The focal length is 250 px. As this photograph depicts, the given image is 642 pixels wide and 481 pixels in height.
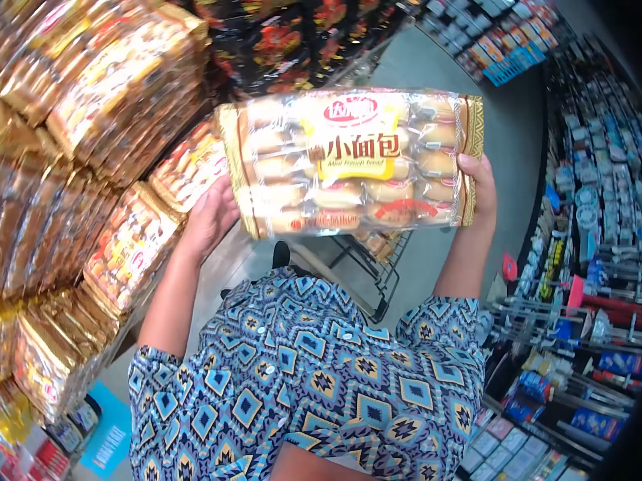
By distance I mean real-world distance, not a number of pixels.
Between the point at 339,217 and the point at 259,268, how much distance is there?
3.843ft

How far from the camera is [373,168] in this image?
0.915ft

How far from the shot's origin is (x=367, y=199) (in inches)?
12.32

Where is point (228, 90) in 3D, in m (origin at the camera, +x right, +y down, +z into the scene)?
(-0.261, -0.445, 0.593)

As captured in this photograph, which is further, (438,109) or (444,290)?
(444,290)

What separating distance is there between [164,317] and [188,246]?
0.420 feet

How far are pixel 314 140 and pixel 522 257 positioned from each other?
3060 mm

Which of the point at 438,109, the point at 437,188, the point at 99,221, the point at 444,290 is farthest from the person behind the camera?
the point at 99,221

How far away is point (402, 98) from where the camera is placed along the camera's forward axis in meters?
0.248

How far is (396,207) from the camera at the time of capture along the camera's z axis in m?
0.306

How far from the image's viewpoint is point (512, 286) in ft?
7.078

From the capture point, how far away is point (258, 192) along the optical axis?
30.7cm

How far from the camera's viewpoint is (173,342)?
33.0 centimetres

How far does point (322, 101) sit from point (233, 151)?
0.126m

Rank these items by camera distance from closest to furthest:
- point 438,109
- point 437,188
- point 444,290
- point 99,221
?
point 438,109, point 437,188, point 444,290, point 99,221

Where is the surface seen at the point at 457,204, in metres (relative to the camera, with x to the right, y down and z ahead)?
(0.189, -0.049, 0.301)

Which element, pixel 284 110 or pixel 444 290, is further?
pixel 444 290

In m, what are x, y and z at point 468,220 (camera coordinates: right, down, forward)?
(0.215, -0.029, 0.310)

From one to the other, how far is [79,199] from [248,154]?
41.8 centimetres

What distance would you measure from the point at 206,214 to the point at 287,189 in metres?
0.117

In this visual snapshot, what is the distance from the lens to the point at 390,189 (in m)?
0.305

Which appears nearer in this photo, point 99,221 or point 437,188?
point 437,188

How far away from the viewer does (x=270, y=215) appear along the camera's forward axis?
12.54 inches
